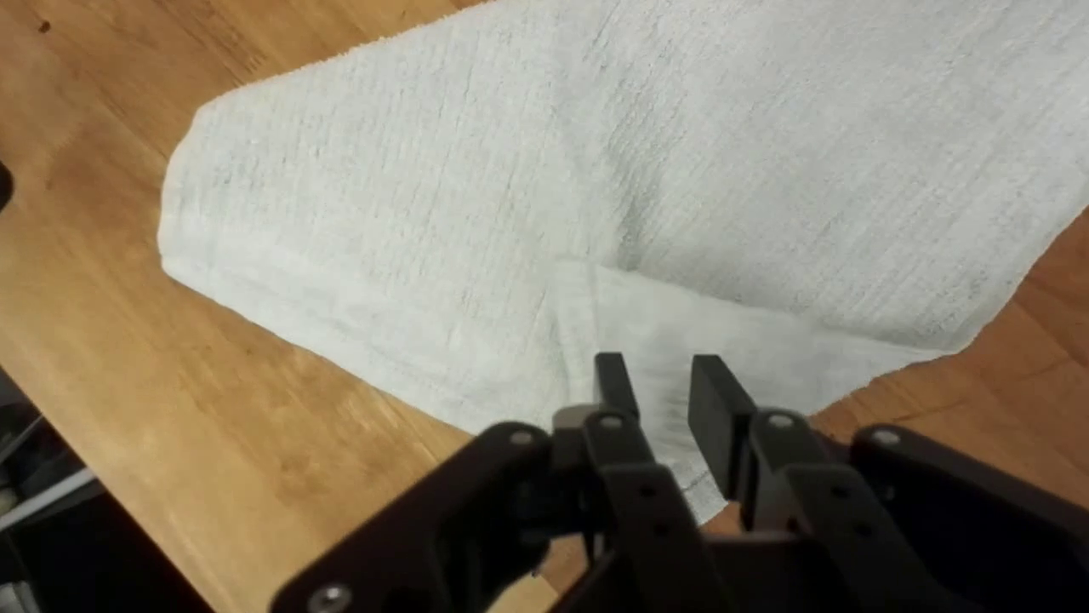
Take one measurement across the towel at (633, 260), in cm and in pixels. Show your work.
Real size ≈ 38.1 cm
Opposite edges: (162, 260), (1035, 260)
Apparent size = 1035 - 162 = 873 px
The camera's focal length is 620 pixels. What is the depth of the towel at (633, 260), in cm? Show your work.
Depth = focal length · real size / apparent size = 620 · 38.1 / 873 = 27.1 cm
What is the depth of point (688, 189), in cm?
27.2
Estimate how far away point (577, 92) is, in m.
0.272
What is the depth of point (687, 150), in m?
0.269
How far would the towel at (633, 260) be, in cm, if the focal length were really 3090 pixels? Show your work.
Depth = focal length · real size / apparent size = 3090 · 38.1 / 873 = 134.9 cm
